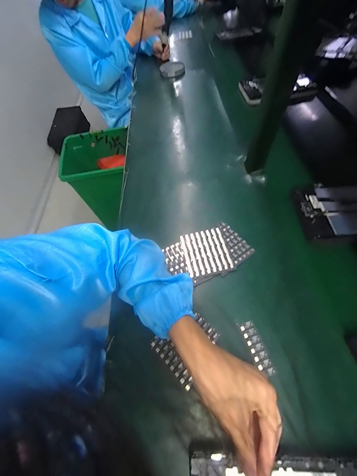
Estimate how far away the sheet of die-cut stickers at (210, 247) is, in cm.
42.3
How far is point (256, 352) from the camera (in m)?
0.324
